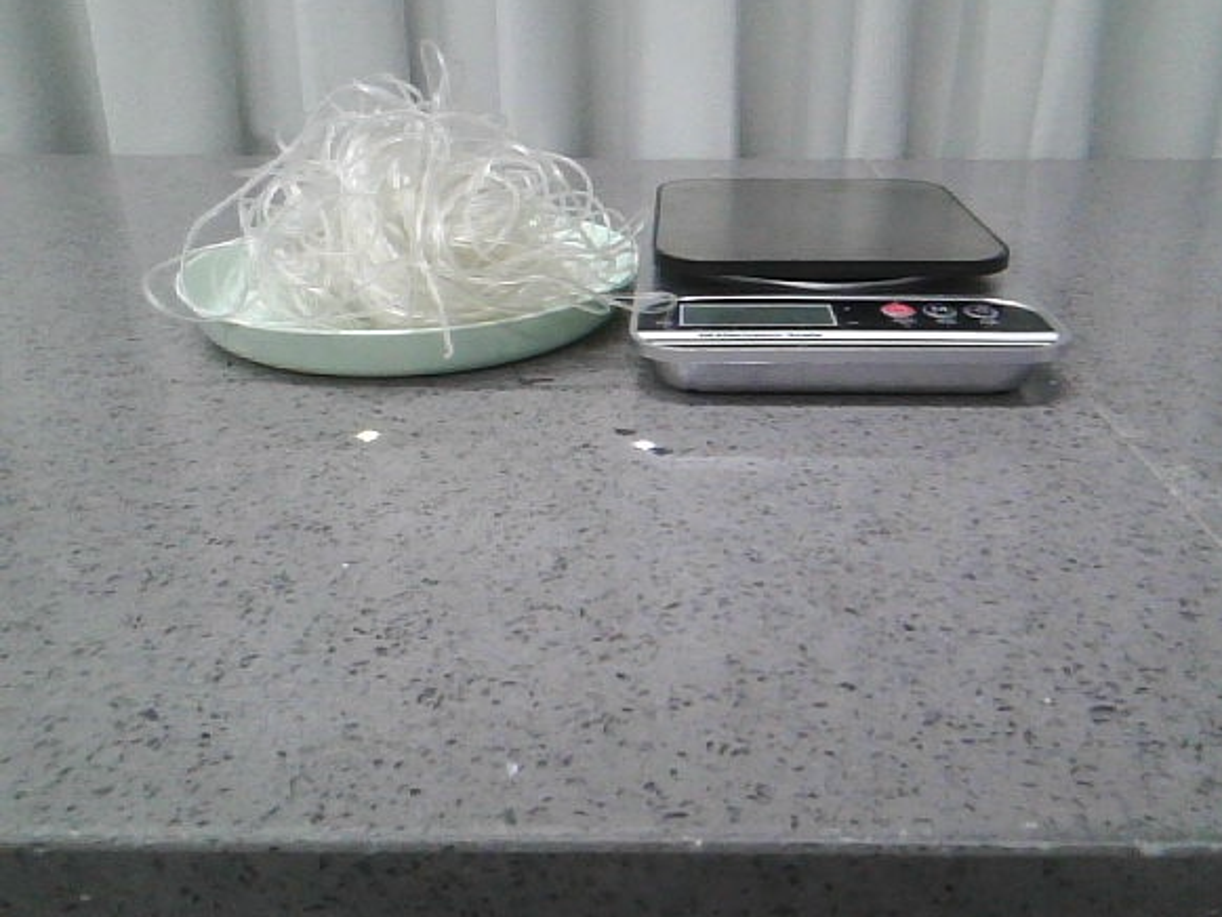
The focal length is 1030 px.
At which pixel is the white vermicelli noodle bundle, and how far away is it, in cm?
(489, 219), 34.9 cm
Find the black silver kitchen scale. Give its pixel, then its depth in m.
(863, 284), 0.385 m
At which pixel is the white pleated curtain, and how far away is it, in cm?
(682, 51), 74.3 cm
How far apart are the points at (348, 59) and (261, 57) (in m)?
0.12
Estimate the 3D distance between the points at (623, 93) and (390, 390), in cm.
52.8
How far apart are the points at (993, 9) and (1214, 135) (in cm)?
19.1
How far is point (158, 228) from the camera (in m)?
0.79
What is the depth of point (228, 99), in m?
0.78
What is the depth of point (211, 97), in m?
0.77
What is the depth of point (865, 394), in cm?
34.5
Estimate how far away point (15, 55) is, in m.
0.77
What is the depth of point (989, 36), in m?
0.79
